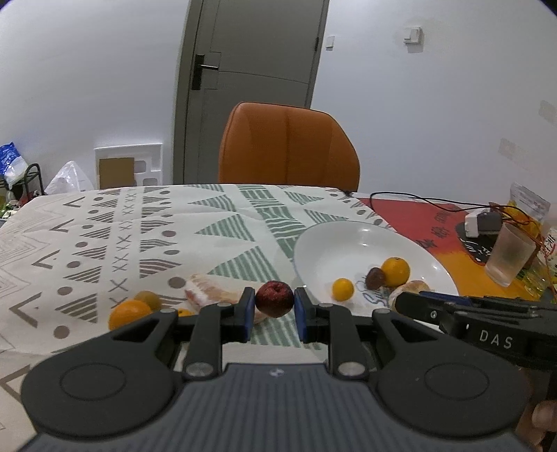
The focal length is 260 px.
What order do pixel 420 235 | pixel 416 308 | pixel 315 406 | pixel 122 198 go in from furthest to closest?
pixel 420 235, pixel 122 198, pixel 416 308, pixel 315 406

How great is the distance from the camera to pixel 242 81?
140.4 cm

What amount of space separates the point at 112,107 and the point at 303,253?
5.167 feet

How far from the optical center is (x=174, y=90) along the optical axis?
1.29 metres

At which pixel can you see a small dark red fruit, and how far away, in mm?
[274,298], 134 mm

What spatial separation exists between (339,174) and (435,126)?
449 mm

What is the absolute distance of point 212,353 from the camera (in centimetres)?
6.7

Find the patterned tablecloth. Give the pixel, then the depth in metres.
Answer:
(104, 243), 0.278 metres

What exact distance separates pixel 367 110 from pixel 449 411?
1.34 meters

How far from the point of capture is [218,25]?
3.785 ft

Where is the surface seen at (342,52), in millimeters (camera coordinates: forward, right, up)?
(1222, 393, 1062)

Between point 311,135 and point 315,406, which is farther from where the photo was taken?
point 311,135

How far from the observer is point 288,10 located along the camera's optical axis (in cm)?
121.4

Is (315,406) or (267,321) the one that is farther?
(267,321)

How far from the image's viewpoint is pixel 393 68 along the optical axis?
2.988 ft

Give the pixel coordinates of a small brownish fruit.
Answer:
(149, 299)

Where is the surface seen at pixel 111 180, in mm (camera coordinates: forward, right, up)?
(1368, -1029, 327)

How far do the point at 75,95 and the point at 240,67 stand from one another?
1062 mm

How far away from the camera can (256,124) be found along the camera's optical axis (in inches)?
27.13

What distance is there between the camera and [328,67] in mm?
1378
